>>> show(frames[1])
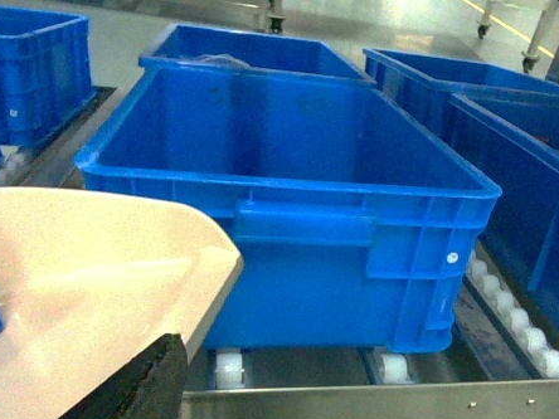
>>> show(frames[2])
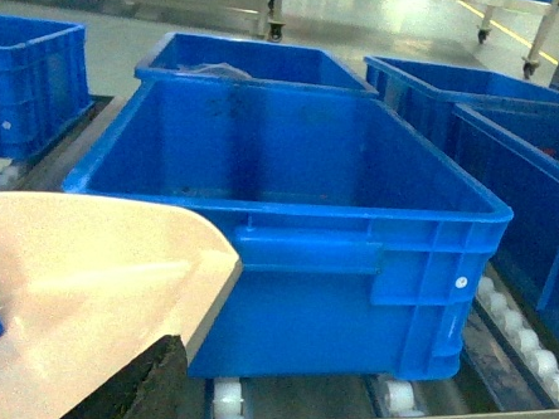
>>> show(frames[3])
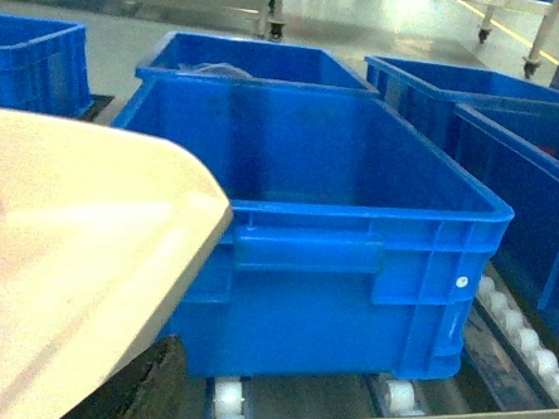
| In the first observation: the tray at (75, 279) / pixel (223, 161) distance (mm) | 517 |
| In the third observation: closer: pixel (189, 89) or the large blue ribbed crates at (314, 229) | large blue ribbed crates at (314, 229) |
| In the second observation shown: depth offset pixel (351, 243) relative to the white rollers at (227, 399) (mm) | -56 |
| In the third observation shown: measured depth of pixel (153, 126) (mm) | 667 |
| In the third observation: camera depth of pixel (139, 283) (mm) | 233 |
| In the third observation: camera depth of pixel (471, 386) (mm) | 439 |
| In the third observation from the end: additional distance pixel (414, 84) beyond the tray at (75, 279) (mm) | 611 |
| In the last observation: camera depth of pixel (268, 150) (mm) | 760 |
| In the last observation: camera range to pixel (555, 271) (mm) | 516 |
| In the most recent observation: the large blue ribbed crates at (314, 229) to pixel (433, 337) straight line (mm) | 152 |
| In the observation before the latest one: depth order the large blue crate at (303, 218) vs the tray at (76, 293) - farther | large blue crate |
